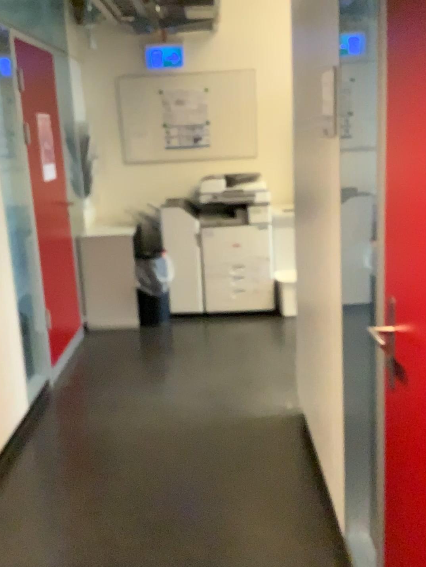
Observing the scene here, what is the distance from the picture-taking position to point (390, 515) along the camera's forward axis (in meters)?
1.51

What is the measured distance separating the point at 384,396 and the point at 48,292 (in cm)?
291

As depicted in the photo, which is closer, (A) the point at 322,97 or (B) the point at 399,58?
(B) the point at 399,58

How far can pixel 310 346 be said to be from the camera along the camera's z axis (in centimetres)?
286

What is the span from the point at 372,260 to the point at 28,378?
256cm

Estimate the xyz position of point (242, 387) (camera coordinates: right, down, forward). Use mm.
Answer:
(173, 626, 3861)

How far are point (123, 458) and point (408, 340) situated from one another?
201 cm

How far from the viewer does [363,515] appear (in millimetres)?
2215

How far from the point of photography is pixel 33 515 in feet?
8.73

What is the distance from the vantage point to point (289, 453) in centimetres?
308

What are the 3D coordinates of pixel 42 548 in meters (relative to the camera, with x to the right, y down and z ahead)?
(-0.65, 1.01, 2.45)

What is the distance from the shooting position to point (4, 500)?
278 centimetres

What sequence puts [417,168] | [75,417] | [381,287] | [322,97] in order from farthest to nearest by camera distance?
[75,417] → [322,97] → [381,287] → [417,168]

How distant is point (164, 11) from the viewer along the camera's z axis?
4157 mm

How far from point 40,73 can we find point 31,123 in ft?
1.28

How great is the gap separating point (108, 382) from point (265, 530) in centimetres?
180

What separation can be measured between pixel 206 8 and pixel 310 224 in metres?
2.07

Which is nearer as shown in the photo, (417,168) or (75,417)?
(417,168)

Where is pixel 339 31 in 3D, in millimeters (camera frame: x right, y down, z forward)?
(401, -796, 2005)

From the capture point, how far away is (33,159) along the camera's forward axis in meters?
3.86

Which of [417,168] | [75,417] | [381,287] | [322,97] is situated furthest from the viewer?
[75,417]

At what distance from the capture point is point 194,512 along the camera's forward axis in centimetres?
264
